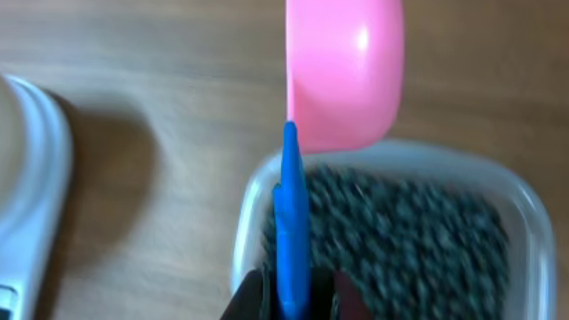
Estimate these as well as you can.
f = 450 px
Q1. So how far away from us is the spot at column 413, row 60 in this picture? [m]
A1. 0.32m from the camera.

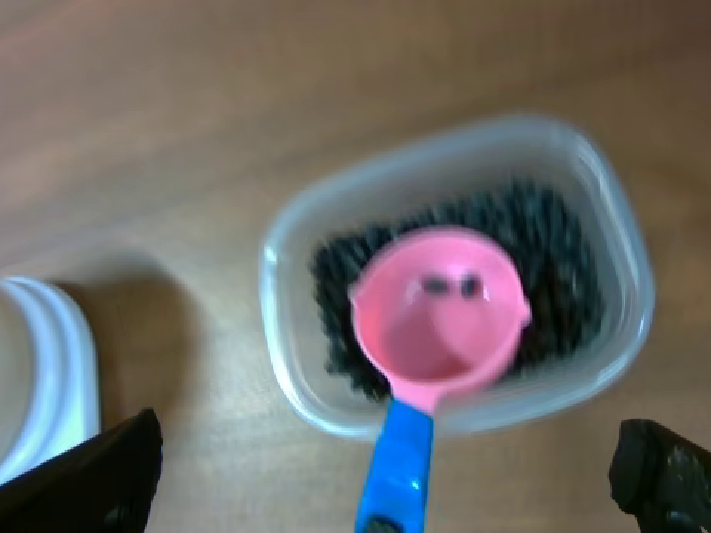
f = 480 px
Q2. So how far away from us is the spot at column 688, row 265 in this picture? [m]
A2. 0.23m from the camera.

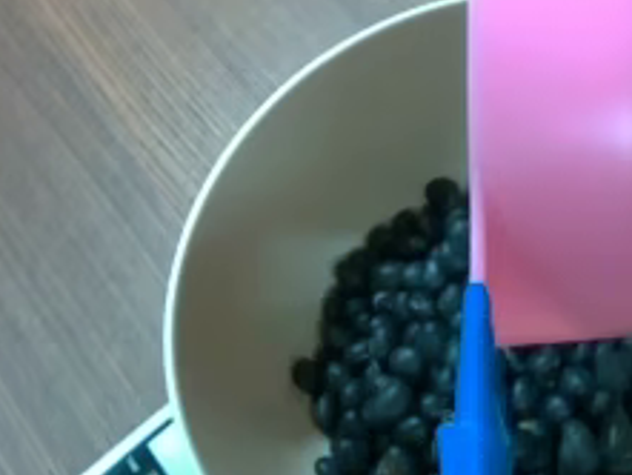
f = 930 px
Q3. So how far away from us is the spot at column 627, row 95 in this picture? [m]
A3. 0.12m from the camera.

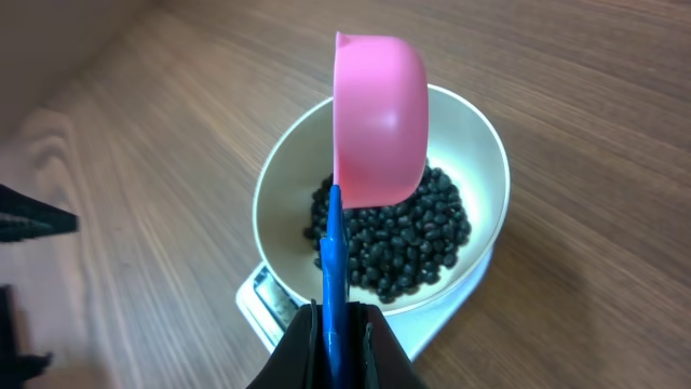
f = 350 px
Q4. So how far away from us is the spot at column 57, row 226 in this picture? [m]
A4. 0.23m from the camera.

